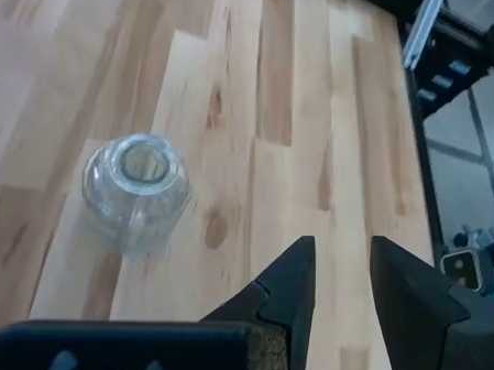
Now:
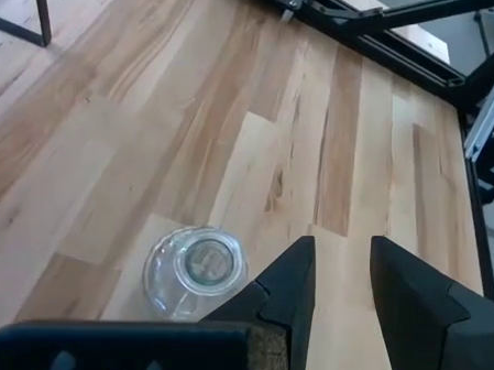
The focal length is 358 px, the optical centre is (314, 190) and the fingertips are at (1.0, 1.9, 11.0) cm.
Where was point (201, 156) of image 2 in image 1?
[132, 78]
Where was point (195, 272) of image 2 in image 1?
[132, 174]
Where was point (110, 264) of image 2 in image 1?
[54, 189]
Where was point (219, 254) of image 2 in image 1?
[154, 157]
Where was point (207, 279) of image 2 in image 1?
[146, 179]
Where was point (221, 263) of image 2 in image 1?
[158, 165]
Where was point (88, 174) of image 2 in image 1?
[10, 104]
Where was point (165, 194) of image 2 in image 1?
[99, 118]
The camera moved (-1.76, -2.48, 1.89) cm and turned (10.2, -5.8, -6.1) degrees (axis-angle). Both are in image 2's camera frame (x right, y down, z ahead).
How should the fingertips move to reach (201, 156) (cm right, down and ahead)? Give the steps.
Match in image 1: (132, 78)
Lens distortion: small, but the parallax is too slight for a reliable depth
Depth ≈ 32.4 cm
Right of the camera = (x − centre x) × depth ÷ focal length = (201 − 314) × 32.4 ÷ 358 = -10.2 cm
Down from the camera = (y − centre y) × depth ÷ focal length = (156 − 190) × 32.4 ÷ 358 = -3.1 cm
Offset = (right, down, depth) − fingertips = (-10.2, -3.1, 32.4) − (1.0, 1.9, 11.0) = (-11.2, -5.0, 21.4) cm
Would the fingertips close on that exact spot? no
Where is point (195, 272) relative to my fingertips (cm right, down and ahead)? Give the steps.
Match in image 1: (132, 174)
Lens distortion: small
With the camera's turn undone = (132, 174) rotated by (-10.2, 5.8, 6.1) degrees = (174, 221)
Disparity in y = 221 − 272 = -51 px
Pixels from centre = 221 − 190 = 31 px
Depth = (focal length × move down − pixels from centre × move ahead) ÷ disparity = (358 × (-2.48) − 31 × 1.89) ÷ (-51) = (-887.84 − 58.59) ÷ (-51) = -946.43 ÷ (-51) = 18.6 cm
Right of the camera = (x − centre x) × depth ÷ focal length = (195 − 314) × 18.6 ÷ 358 = -6.2 cm
Down from the camera = (y − centre y) × depth ÷ focal length = (272 − 190) × 18.6 ÷ 358 = 4.3 cm
Offset = (right, down, depth) − fingertips = (-6.2, 4.3, 18.6) − (1.0, 1.9, 11.0) = (-7.2, 2.4, 7.6) cm
Would the fingertips close on that exact spot? no
